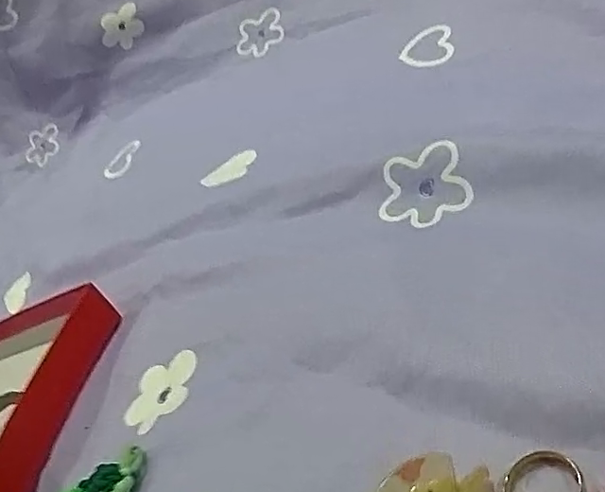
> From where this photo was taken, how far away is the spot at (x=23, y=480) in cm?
24.3 cm
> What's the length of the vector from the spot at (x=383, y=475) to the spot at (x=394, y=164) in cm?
14.8 cm
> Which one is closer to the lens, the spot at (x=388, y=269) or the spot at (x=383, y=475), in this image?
The spot at (x=383, y=475)
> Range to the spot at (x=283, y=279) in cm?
25.7 cm
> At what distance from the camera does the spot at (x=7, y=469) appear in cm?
23.8 cm
